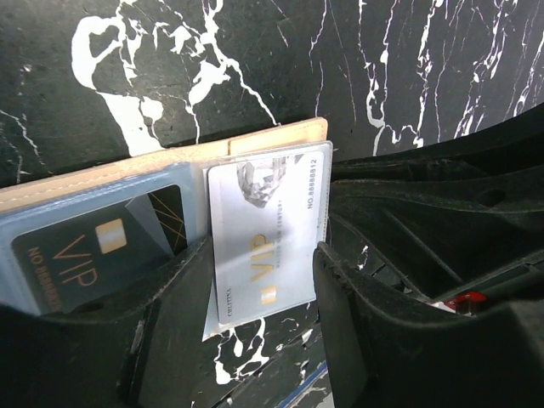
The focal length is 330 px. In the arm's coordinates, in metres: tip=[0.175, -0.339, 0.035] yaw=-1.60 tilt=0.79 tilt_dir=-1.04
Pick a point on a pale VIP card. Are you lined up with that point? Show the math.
Pale VIP card: pixel (265, 200)
Spot straight below the gripper: (250, 241)
Offset right in the image ≈ 0.007 m
Offset up in the image ≈ 0.019 m
Image right, in the arm's axes = (cos(yaw), sin(yaw)) = (cos(-1.60), sin(-1.60)) = (-0.029, -1.000)
Image up, in the arm's axes = (-sin(yaw), cos(yaw)) = (1.000, -0.029)
Move = offset right × image right + offset up × image up = 0.007 × (-0.029, -1.000) + 0.019 × (1.000, -0.029) = (0.019, -0.008) m
Goal = tip + move = (0.175, -0.339) + (0.019, -0.008) = (0.194, -0.347) m
Distance to move = √(0.019² + (-0.008)²) = 0.021 m
Lined up (within 0.02 m)? 0.021 ≥ 0.02, so no
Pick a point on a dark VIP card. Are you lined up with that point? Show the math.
Dark VIP card: pixel (78, 259)
Spot straight below the gripper: (250, 241)
Offset right in the image ≈ -0.069 m
Offset up in the image ≈ 0.020 m (measured in the arm's xy plane; from this camera angle, the point appears below the landing spot)
Image right, in the arm's axes = (cos(yaw), sin(yaw)) = (cos(-1.60), sin(-1.60)) = (-0.029, -1.000)
Image up, in the arm's axes = (-sin(yaw), cos(yaw)) = (1.000, -0.029)
Move = offset right × image right + offset up × image up = -0.069 × (-0.029, -1.000) + 0.020 × (1.000, -0.029) = (0.022, 0.068) m
Goal = tip + move = (0.175, -0.339) + (0.022, 0.068) = (0.197, -0.271) m
Distance to move = √(0.022² + 0.068²) = 0.071 m
Lined up (within 0.02 m)? 0.071 ≥ 0.02, so no
